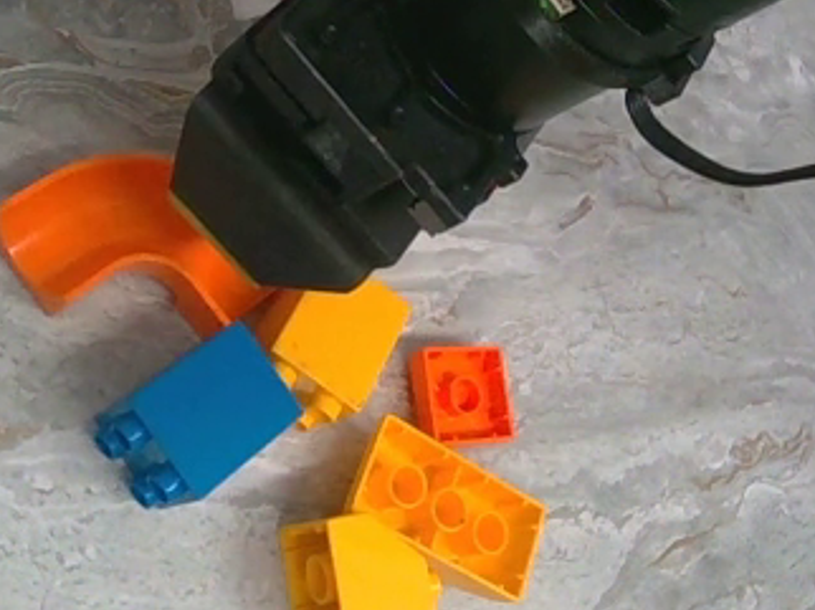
- Measured against the small red-orange square, does the blue brick at (x=183, y=434) sit left or right in the frame?
- left
- The blue brick at (x=183, y=434) wider than 2.8 in? Reply YES or NO.
- NO
